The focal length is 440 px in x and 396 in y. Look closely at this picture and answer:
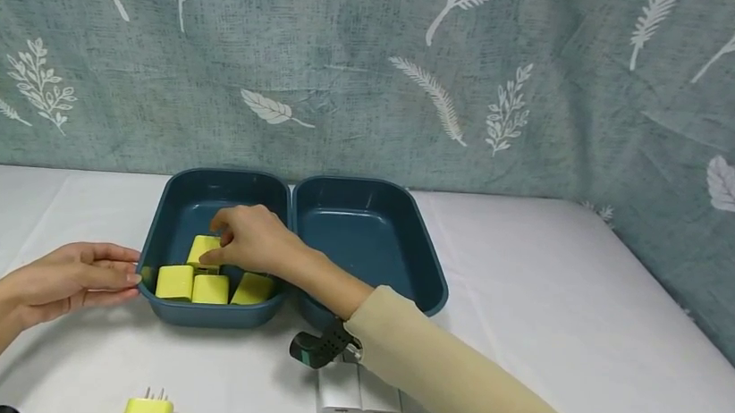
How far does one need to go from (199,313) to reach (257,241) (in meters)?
0.11

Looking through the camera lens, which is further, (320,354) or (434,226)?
(434,226)

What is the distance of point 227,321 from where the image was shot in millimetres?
453

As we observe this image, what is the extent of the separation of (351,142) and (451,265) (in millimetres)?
227

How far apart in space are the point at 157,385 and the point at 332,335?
0.579ft

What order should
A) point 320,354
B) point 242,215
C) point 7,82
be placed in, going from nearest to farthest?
point 320,354, point 242,215, point 7,82

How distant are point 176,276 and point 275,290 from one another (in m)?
0.11

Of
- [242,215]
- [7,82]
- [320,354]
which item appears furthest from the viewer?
[7,82]

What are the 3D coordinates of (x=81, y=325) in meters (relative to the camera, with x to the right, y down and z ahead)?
(-0.298, 0.141, 0.428)

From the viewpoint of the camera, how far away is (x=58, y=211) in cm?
54.3

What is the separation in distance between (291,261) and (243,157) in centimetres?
28.5

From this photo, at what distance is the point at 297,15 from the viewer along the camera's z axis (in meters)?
0.49

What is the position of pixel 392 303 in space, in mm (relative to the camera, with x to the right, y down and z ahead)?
(19, 88, 381)

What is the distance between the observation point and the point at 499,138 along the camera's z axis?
66.1cm

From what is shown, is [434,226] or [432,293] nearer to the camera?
[432,293]

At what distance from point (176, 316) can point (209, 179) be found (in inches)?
8.42

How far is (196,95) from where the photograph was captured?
545 millimetres

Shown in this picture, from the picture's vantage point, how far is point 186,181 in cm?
55.0

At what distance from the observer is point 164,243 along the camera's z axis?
20.33 inches

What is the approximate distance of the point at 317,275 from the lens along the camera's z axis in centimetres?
39.9

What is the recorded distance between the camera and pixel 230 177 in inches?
23.21

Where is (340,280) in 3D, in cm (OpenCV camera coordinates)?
(-2.5, 7.3, 39.9)
